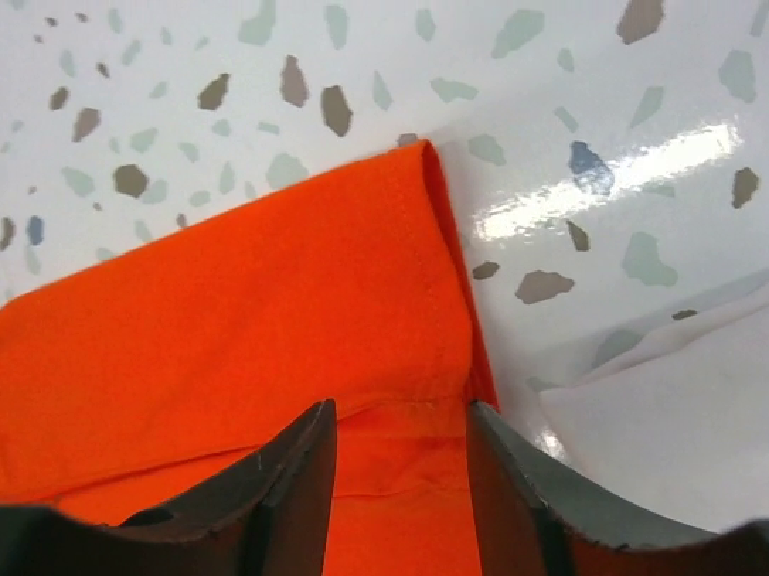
Query: For the next grasp on the orange cloth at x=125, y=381, shift left or shift right?
Result: Left.
Query: What depth would a depth sensor at the camera report for the orange cloth in centimeters?
Result: Approximately 27.4cm.
